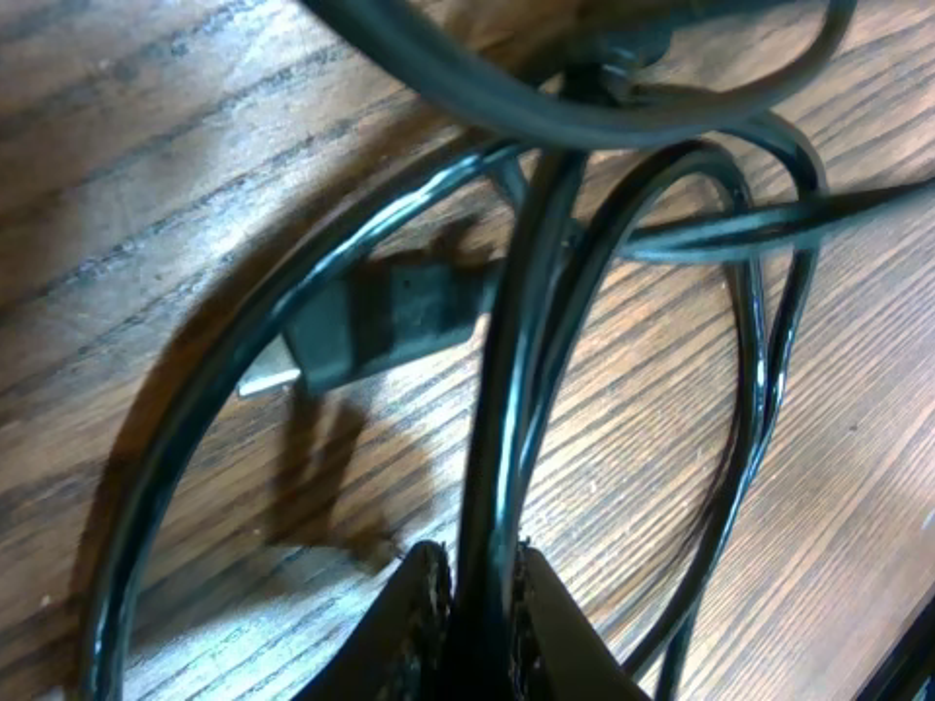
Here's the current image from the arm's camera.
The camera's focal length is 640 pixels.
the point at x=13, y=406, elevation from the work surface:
0 in.
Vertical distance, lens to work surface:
3 in.
